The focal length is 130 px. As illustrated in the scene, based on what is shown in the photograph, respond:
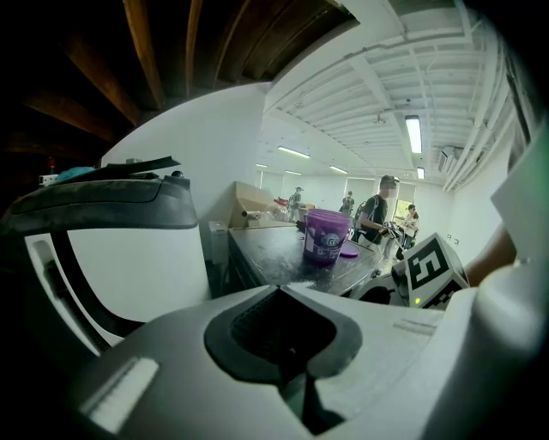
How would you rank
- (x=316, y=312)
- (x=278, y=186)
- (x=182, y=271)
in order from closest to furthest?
(x=316, y=312)
(x=182, y=271)
(x=278, y=186)

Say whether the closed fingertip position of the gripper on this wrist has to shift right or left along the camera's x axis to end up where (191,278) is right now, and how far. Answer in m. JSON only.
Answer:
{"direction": "left", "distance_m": 0.216}

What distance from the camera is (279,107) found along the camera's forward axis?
6.214 feet

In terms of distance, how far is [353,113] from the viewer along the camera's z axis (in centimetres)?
162.2

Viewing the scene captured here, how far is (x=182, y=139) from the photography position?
99.6 cm

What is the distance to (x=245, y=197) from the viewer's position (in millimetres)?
1419

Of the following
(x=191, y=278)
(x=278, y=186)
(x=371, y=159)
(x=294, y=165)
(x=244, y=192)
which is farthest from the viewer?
(x=278, y=186)

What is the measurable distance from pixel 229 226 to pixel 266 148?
136.75 inches

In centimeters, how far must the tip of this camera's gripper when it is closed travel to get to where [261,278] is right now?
21.9

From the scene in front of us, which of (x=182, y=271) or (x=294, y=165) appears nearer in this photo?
(x=182, y=271)

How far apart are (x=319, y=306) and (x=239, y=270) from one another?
432mm

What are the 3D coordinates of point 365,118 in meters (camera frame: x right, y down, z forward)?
(1.571, -1.798, 1.625)

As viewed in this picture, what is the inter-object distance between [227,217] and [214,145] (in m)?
0.839

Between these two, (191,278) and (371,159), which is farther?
(371,159)

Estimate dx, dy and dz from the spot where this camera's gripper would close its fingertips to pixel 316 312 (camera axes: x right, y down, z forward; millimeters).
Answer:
(15, -3, -48)

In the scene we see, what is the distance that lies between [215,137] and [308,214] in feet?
4.495

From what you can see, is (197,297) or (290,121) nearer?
(197,297)

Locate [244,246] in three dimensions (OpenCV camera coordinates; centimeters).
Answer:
(-11.3, 9.2, 46.7)

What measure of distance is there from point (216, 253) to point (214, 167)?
90.8 cm

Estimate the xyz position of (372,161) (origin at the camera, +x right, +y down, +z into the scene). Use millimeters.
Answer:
(3390, -2074, 3674)

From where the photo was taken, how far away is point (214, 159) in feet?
4.089

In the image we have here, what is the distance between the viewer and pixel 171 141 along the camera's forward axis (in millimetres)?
942

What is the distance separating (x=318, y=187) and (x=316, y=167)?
0.912 metres

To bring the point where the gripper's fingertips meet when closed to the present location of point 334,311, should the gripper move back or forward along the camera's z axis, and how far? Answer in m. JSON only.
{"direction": "back", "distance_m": 0.051}

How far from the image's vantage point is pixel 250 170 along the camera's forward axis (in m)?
1.530

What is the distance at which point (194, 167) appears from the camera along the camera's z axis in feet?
3.810

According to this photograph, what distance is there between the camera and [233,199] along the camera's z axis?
150.2 cm
